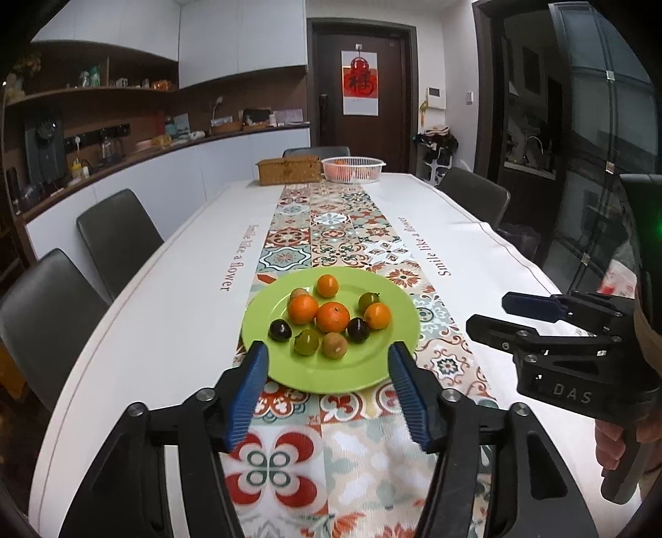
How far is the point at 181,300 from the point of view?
0.373 m

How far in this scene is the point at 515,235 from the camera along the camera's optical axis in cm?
171.0

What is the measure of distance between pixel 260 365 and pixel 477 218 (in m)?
0.766

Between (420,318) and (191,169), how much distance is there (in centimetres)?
183.8

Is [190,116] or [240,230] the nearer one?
[240,230]

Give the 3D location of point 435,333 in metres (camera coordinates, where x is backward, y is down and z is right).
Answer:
(-0.303, 0.068, 0.138)

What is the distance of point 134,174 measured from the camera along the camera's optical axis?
2.968ft

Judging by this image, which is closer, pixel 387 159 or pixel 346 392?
pixel 346 392

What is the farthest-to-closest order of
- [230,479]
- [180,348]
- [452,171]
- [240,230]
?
[452,171]
[240,230]
[180,348]
[230,479]

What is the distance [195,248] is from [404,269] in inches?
17.95

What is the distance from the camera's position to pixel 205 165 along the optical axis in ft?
5.542

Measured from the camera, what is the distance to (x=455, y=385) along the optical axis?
23.7 cm

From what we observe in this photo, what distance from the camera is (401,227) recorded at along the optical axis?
22.70 inches

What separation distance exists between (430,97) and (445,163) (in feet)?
2.168

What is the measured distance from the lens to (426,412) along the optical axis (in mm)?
72

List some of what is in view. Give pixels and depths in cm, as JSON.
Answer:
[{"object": "green plate", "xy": [384, 289], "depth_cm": 35.4}, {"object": "white basket", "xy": [353, 168], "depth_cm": 92.5}, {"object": "green fruit", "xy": [306, 342], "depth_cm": 26.9}, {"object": "woven box", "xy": [289, 171], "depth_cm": 94.0}]

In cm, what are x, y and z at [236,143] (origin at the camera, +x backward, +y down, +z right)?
(-164.0, -104.1, -69.5)

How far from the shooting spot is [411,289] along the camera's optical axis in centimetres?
38.2
